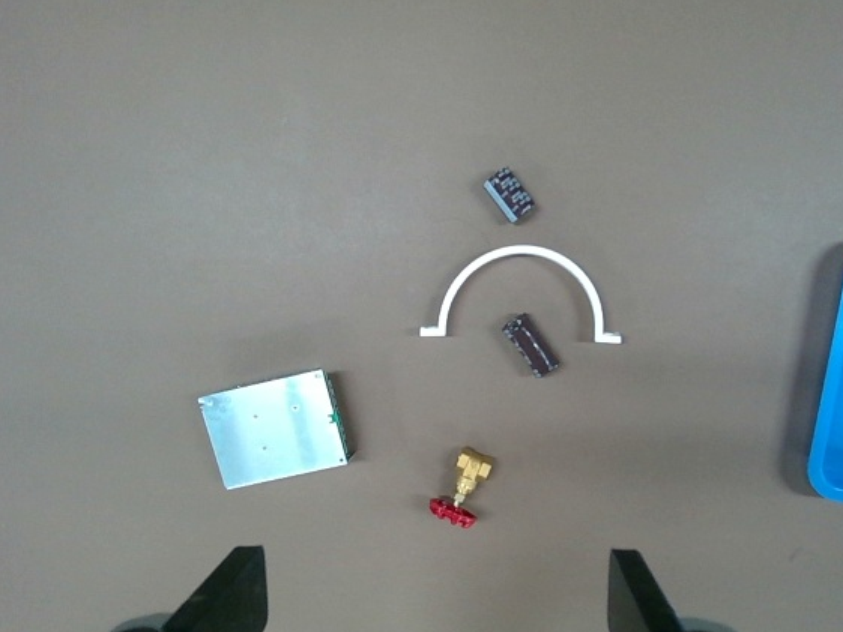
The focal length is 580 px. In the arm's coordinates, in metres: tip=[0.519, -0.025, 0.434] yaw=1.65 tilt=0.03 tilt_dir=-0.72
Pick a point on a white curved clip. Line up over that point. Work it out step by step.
White curved clip: at (520, 249)
Where the gripper would land: (472, 375)
Error right in the image: about 0.051 m
Error up in the image: about 0.124 m
Image right, in the arm's axes = (cos(yaw), sin(yaw)) = (cos(1.65), sin(1.65)) = (-0.079, 0.997)
Image up, in the arm's axes = (-sin(yaw), cos(yaw)) = (-0.997, -0.079)
Move = error right * image right + error up * image up = 0.051 * (-0.079, 0.997) + 0.124 * (-0.997, -0.079) = (-0.128, 0.041) m
New position = tip + move = (0.519, -0.025) + (-0.128, 0.041) = (0.391, 0.016) m
Length of the move = sqrt((-0.128)^2 + 0.041^2) = 0.134 m
Lined up to begin with (within 0.02 m)? 0.134 >= 0.02, so no
